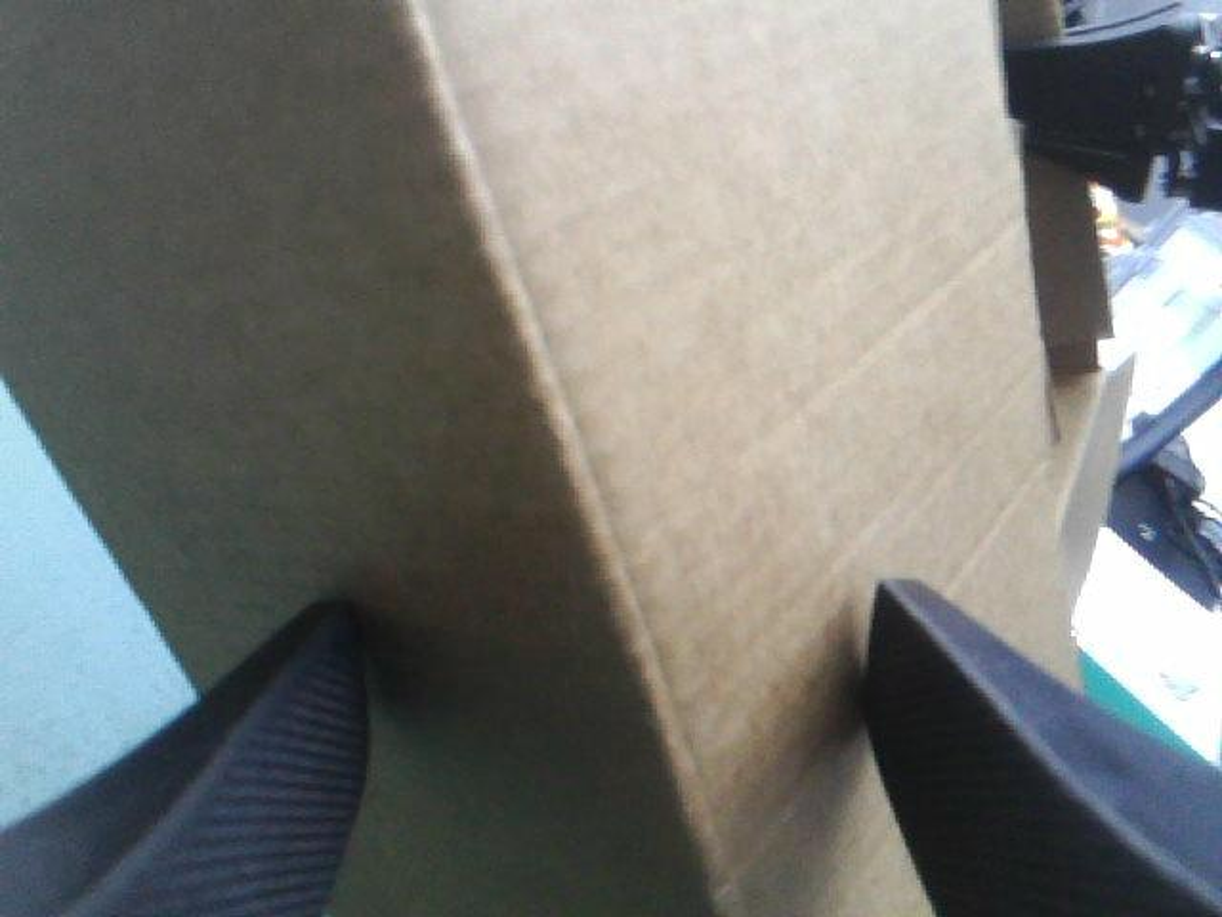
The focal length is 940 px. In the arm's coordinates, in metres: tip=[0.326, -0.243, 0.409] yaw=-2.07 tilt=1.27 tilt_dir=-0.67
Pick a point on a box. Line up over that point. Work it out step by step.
Box: pixel (671, 381)
Going straight down, the gripper lands at: (615, 659)
Error right in the image ≈ -0.014 m, after correcting for the viewing angle (in raw pixels, the point is right of the landing spot)
Error up in the image ≈ 0.005 m
Image right, in the arm's axes = (cos(yaw), sin(yaw)) = (cos(-2.07), sin(-2.07)) = (-0.479, -0.878)
Image up, in the arm's axes = (-sin(yaw), cos(yaw)) = (0.878, -0.479)
Move = error right × image right + error up × image up = -0.014 × (-0.479, -0.878) + 0.005 × (0.878, -0.479) = (0.011, 0.010) m
Goal = tip + move = (0.326, -0.243) + (0.011, 0.010) = (0.337, -0.233) m
Distance to move = √(0.011² + 0.010²) = 0.015 m
Already lined up (within 0.02 m)? 0.015 < 0.02, so yes
